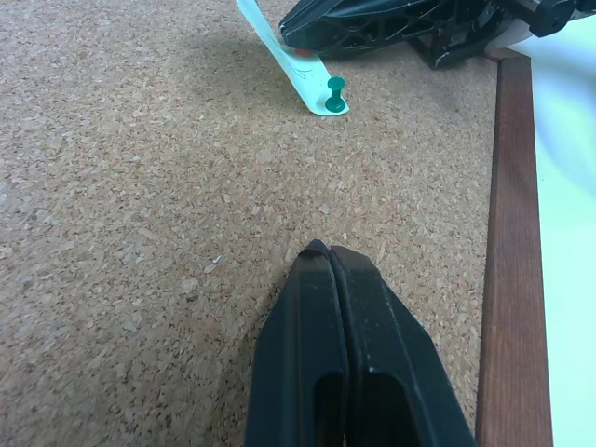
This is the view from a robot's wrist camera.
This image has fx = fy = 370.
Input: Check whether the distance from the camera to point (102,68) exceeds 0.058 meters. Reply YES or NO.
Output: YES.
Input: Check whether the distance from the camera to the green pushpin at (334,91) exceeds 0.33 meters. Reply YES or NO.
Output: NO.
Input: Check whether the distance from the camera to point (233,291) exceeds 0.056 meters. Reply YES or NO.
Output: YES.
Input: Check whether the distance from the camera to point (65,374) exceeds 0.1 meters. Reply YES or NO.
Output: NO.
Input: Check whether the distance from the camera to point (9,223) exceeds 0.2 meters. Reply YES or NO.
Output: NO.
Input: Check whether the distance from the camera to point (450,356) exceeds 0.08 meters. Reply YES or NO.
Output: YES.
